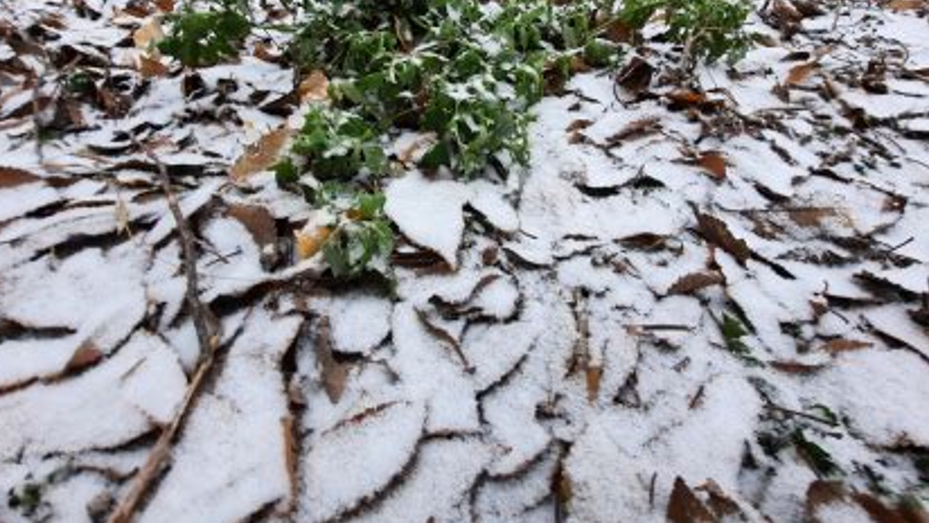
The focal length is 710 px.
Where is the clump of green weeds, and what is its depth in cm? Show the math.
Position in the image: (206, 32)
Opposite edges: (163, 50), (246, 14)
Size in pixels = sqrt((246 - 163)^2 + (50 - 14)^2) = 90 px
True size: about 16.8 cm
Distance = focal length * true size / size in pixels = 710 * 16.8 / 90 = 132.5 cm
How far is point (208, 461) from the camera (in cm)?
74.4
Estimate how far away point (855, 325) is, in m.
0.867
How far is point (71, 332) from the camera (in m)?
0.862
